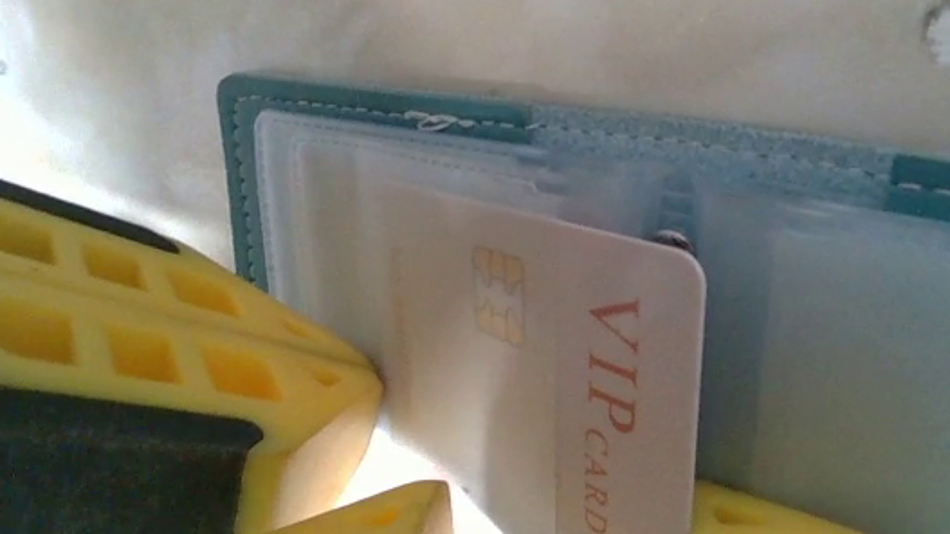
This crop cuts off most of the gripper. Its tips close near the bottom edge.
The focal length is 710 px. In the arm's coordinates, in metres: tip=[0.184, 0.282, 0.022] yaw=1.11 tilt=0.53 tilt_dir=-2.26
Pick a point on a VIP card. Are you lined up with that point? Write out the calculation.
VIP card: at (552, 347)
Where the gripper would land: (556, 514)
Gap right in the image: about 0.000 m
Gap up in the image: about 0.025 m
Image right, in the arm's axes = (cos(yaw), sin(yaw)) = (cos(1.11), sin(1.11)) = (0.445, 0.896)
Image up, in the arm's axes = (-sin(yaw), cos(yaw)) = (-0.896, 0.445)
Move = gap right * image right + gap up * image up = 0.000 * (0.445, 0.896) + 0.025 * (-0.896, 0.445) = (-0.022, 0.011) m
Target = tip + move = (0.184, 0.282) + (-0.022, 0.011) = (0.162, 0.293) m
Length of the move = sqrt((-0.022)^2 + 0.011^2) = 0.025 m
Lined up (within 0.02 m)? 0.025 >= 0.02, so no
